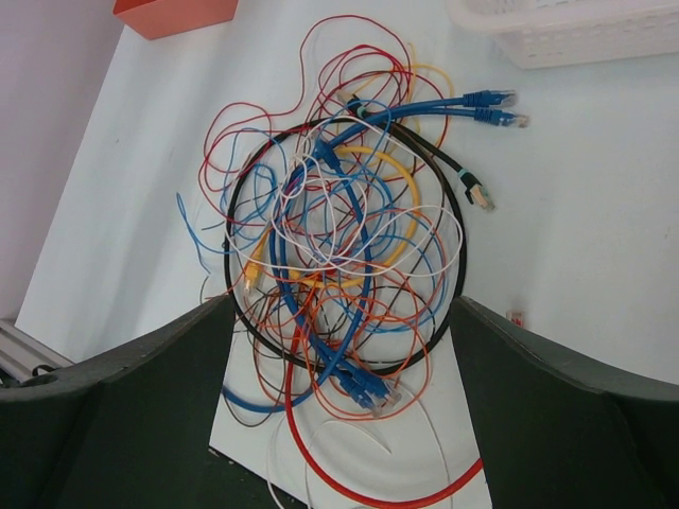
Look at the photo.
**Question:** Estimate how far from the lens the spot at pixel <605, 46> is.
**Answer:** 11.8 inches

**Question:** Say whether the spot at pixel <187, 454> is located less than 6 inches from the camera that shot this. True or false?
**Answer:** true

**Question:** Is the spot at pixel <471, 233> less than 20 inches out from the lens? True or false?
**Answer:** true

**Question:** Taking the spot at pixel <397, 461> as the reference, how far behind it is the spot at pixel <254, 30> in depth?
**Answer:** 8.3 inches

